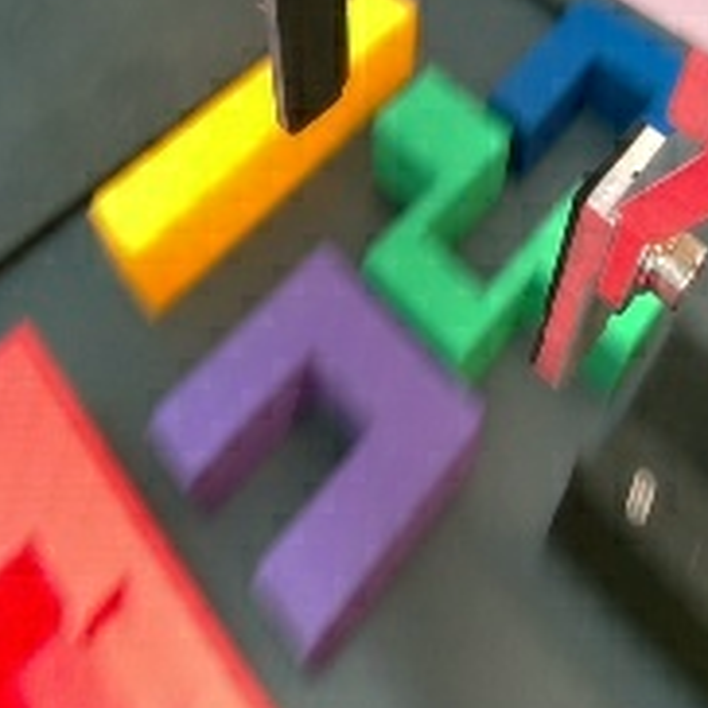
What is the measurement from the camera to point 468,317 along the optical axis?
27.0 centimetres

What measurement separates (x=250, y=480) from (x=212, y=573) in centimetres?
3.4

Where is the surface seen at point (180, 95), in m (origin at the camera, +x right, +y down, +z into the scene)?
(-0.103, -0.116, 0.367)

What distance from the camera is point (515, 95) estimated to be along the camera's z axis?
0.329 metres

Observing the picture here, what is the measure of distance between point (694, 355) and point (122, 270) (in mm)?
278

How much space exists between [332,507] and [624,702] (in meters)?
0.125

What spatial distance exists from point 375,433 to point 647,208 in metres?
0.161

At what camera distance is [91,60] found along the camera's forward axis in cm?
34.0

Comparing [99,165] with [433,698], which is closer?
[433,698]

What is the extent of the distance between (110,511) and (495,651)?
0.150m

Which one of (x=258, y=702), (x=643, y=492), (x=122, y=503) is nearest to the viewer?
(x=258, y=702)

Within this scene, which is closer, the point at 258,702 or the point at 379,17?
the point at 258,702

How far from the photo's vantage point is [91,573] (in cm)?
20.6

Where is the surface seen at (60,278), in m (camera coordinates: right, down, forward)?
(-0.156, -0.030, 0.330)

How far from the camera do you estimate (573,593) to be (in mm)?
248

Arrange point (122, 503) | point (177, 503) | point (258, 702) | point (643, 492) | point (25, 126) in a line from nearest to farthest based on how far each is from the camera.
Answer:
point (258, 702) → point (122, 503) → point (643, 492) → point (177, 503) → point (25, 126)

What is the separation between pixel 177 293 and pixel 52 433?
10.4 centimetres

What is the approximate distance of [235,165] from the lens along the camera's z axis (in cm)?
30.9

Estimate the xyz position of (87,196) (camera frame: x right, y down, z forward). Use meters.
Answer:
(-0.153, -0.068, 0.355)

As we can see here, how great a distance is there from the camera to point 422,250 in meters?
0.287

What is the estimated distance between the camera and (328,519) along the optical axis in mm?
235

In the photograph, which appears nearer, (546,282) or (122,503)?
(122,503)

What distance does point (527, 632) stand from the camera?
0.243 metres
